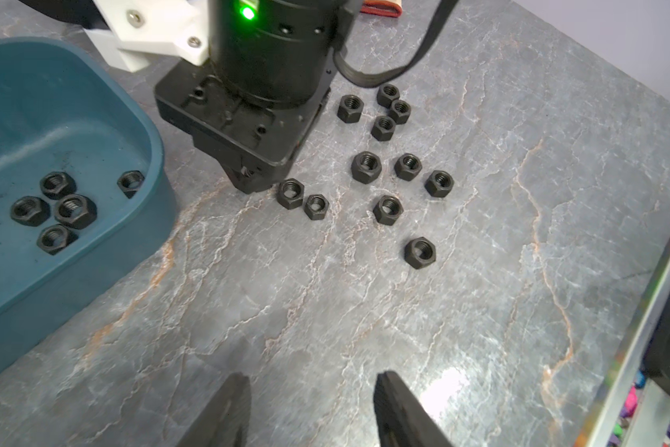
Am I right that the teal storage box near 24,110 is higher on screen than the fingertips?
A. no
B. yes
B. yes
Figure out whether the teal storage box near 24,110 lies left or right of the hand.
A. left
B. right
A. left
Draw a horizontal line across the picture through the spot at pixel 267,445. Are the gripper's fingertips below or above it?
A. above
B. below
A. above
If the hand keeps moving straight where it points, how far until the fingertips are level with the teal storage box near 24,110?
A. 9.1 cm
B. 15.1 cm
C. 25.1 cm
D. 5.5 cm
B. 15.1 cm
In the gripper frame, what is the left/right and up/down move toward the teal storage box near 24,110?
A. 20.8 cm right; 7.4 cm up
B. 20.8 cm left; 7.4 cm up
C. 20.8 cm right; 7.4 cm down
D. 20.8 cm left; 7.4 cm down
B. 20.8 cm left; 7.4 cm up
